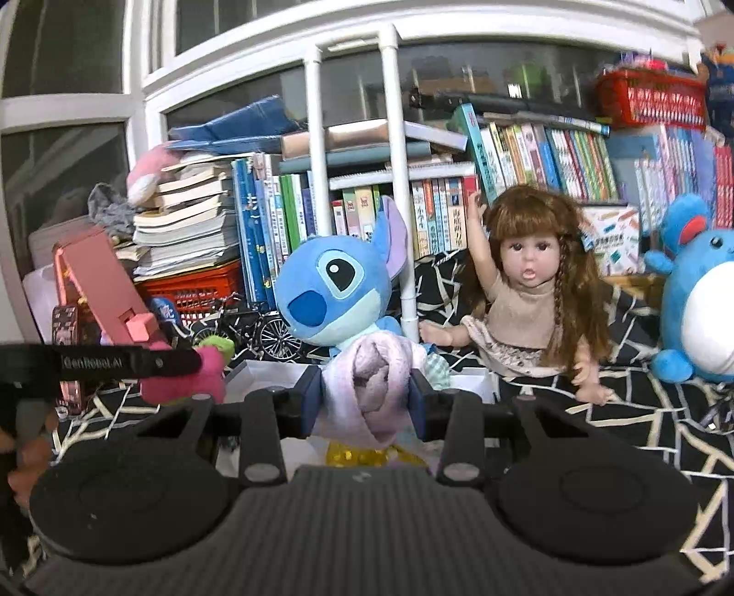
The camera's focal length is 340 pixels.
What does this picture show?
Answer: A gripper holds a pale, bunched-up cloth in front of plush toys, a long-haired doll and rows of books by a window.
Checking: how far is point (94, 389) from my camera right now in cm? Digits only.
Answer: 42.0
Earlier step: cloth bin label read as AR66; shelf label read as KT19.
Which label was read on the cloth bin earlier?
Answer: The cloth bin label was read as AR66.
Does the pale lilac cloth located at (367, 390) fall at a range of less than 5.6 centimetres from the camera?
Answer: nope
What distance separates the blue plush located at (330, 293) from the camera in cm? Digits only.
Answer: 35.6
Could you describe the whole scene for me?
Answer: Black gripper jaws are pinching a soft, pale cloth above a light-coloured tray. Behind it, blue plush toys and a doll with long brown hair sit on a black fabric with pale lines. Books and red baskets are stacked along the windows at the back.
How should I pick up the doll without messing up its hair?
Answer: Hold it gently around the torso.
